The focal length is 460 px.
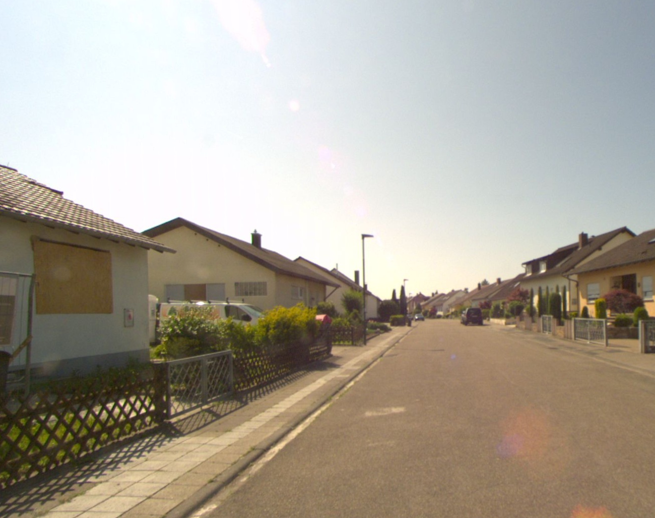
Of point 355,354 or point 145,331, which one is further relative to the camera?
point 355,354

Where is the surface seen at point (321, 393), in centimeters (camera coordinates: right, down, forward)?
(-3, 282, 960)

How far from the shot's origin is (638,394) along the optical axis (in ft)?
23.8

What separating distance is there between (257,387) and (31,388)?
4422 mm

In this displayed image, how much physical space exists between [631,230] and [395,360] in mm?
35240

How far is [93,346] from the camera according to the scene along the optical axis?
12776 mm

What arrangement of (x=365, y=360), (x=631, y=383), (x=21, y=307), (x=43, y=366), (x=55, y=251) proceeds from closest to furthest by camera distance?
(x=21, y=307) < (x=631, y=383) < (x=43, y=366) < (x=55, y=251) < (x=365, y=360)

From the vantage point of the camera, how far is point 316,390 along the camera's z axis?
9979 millimetres

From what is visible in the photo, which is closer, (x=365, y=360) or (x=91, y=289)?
(x=91, y=289)

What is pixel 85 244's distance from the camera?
12.9 m

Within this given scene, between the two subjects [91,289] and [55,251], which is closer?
[55,251]

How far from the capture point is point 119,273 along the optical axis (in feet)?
45.8

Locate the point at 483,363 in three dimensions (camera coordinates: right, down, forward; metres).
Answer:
(4.67, 3.05, 12.69)

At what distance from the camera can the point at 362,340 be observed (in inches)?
925

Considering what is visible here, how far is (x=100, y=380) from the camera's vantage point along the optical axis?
38.2 feet

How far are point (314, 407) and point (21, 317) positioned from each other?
14.0ft

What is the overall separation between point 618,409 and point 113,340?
485 inches

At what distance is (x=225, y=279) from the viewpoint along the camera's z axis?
26.4 metres

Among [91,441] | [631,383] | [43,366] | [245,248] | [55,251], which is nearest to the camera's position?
[91,441]

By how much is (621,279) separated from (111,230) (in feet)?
87.8

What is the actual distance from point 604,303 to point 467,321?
78.1 feet

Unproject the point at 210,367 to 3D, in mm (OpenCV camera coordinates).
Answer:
(-2083, 2091, 9205)

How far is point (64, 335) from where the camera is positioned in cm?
1198
